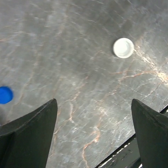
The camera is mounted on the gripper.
Q: Along the direction of approach, how far does the whitish cap at (123, 47) lie ahead of the tips in cm?
A: 12.1
Q: Is the whitish cap at (123, 47) further left than the gripper is?
A: No.
Q: How far to go forward till I'm level with the solid blue cap at (2, 95) in cm?
A: 7.0
Q: Whether the solid blue cap at (2, 95) is to the gripper's right.
A: No.
